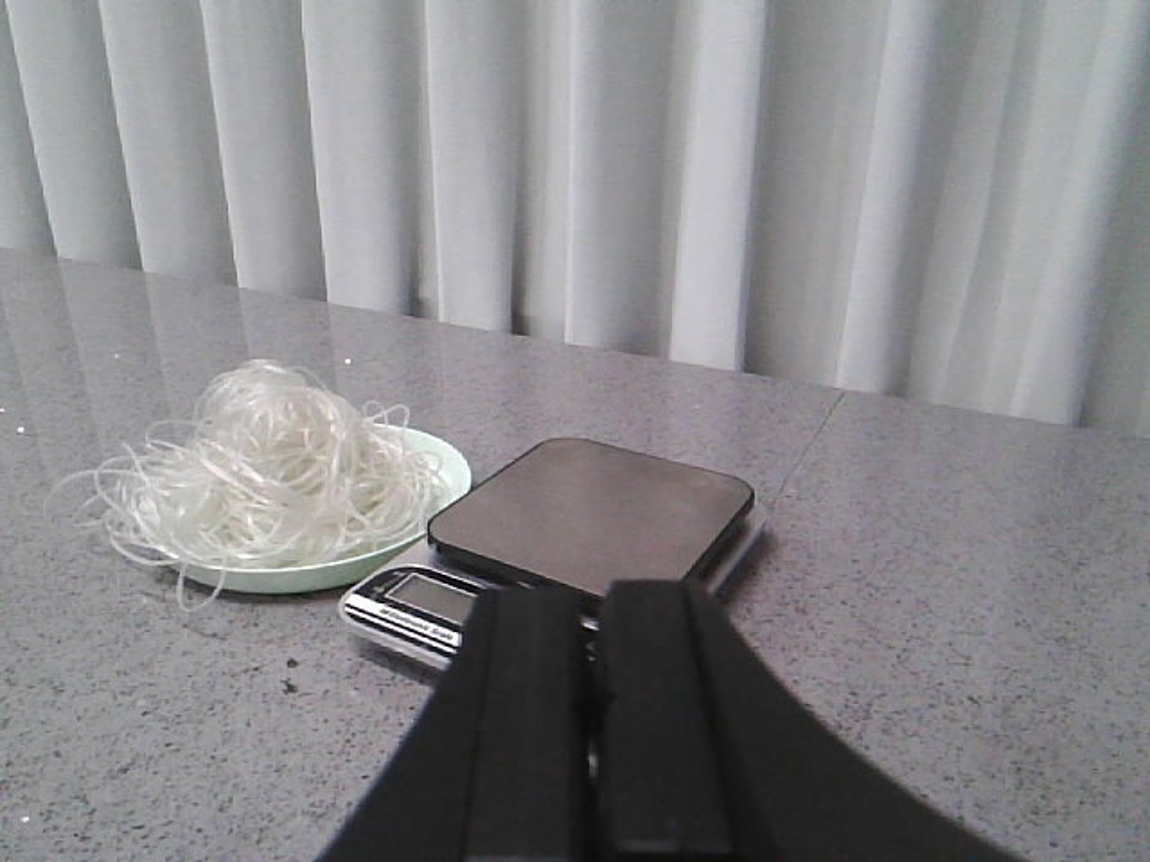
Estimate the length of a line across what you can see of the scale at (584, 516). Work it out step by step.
Actual size ~ 22.3 cm
Edges: (346, 595), (750, 486)
Size in pixels = sqrt((750 - 346)**2 + (595 - 486)**2) = 418 px
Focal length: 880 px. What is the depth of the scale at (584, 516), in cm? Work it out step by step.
Distance from the camera = focal length * actual size / size in pixels = 880 * 22.3 / 418 = 46.9 cm
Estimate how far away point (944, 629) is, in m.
0.44
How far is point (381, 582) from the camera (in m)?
0.43
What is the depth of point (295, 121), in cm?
95.3
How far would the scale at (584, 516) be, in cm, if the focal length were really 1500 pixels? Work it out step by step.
Distance from the camera = focal length * actual size / size in pixels = 1500 * 22.3 / 418 = 80.0 cm
